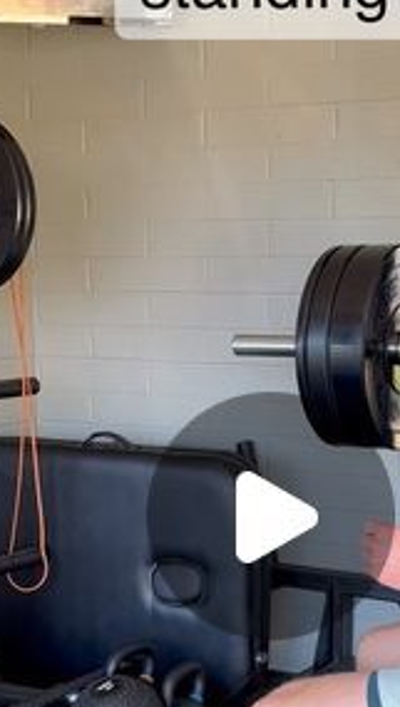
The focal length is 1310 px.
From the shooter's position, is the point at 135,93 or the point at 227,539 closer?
the point at 227,539

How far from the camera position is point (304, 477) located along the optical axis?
11.4ft

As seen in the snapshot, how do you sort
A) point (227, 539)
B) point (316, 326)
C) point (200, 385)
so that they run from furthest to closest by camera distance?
point (200, 385), point (227, 539), point (316, 326)

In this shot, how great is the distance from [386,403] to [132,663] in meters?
1.08

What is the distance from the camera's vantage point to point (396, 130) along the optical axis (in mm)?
3300

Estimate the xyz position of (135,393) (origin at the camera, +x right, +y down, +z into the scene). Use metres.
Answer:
(-0.18, 0.11, 3.74)

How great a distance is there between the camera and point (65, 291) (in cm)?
385

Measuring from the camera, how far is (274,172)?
11.4 ft

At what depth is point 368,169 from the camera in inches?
132

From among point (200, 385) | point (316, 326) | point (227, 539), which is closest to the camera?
point (316, 326)

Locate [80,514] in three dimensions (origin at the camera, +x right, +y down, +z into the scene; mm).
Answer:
(-300, 406, 3289)

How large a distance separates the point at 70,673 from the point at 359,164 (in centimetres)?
148

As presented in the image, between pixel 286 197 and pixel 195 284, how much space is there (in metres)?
0.36

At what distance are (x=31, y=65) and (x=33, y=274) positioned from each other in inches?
23.1

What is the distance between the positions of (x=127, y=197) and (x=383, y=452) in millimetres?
1025

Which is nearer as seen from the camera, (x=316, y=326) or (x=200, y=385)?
(x=316, y=326)

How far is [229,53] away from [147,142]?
1.11 ft

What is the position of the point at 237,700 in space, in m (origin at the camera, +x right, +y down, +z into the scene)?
(0.09, 0.85, 3.13)

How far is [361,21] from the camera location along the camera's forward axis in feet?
10.9

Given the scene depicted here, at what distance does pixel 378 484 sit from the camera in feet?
11.1

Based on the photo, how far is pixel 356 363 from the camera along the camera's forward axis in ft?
7.24

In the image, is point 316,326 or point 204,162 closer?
point 316,326

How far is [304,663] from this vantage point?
348 cm
